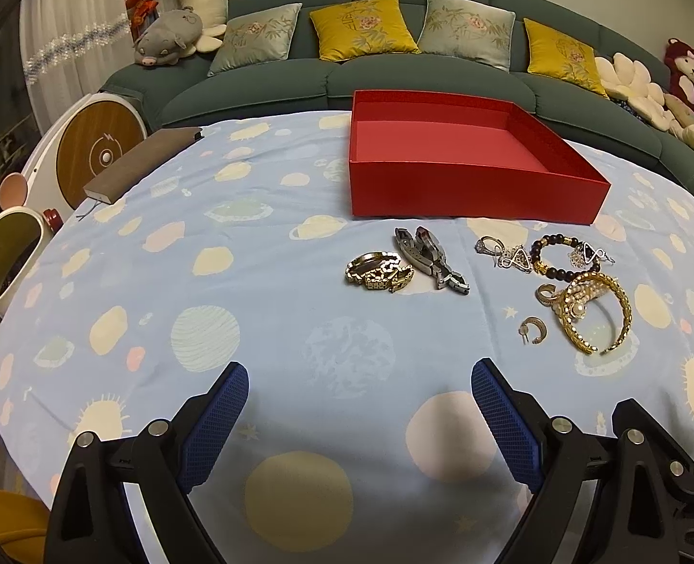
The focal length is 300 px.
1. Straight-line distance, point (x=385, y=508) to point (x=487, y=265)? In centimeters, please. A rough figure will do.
17
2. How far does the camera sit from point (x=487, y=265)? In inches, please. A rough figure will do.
8
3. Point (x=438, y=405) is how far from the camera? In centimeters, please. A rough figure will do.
14
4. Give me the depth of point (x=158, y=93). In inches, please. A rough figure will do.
34
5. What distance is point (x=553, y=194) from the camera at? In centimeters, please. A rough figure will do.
20
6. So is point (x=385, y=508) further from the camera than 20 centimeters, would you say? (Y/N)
N
